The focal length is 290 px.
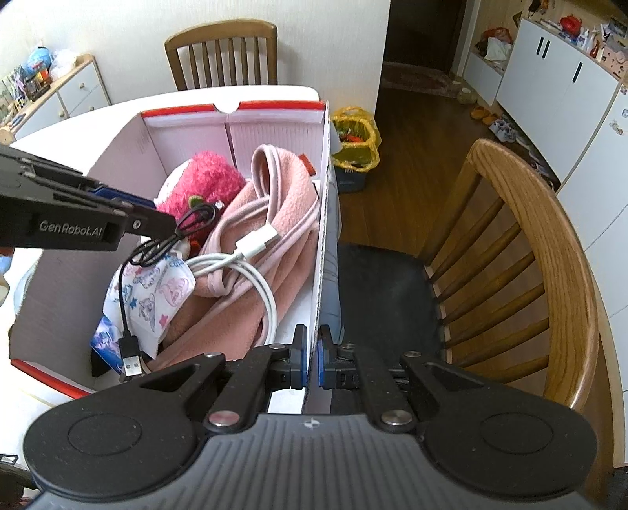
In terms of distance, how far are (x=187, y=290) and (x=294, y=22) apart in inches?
46.01

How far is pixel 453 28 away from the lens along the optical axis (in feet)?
6.00

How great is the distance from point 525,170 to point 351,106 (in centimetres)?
105.5

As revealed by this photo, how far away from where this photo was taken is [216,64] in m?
0.94

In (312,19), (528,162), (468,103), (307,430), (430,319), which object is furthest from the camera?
(468,103)

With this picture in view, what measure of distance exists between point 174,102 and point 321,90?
2.829 ft

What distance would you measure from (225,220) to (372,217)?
1130 mm

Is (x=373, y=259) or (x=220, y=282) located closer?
(x=220, y=282)

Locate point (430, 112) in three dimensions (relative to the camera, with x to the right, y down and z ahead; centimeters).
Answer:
(87.2, -109.7, 183.4)

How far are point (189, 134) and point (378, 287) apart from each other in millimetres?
550

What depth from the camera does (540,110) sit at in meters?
1.28

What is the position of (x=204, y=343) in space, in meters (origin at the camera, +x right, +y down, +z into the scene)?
(-0.077, 0.059, 0.195)

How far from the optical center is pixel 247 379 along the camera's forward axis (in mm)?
73

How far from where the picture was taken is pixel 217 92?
47.1 cm

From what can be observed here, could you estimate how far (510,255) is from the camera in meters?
1.12

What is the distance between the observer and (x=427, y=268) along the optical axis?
2.352 ft

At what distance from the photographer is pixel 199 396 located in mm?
65

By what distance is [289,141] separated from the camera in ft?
0.94

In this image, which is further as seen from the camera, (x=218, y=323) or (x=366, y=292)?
(x=366, y=292)

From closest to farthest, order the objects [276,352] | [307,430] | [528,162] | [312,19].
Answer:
1. [307,430]
2. [276,352]
3. [312,19]
4. [528,162]

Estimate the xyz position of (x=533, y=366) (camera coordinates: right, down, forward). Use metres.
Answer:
(0.299, 0.142, 0.293)

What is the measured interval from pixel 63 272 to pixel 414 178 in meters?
1.50

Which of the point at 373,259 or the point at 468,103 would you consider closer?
the point at 373,259
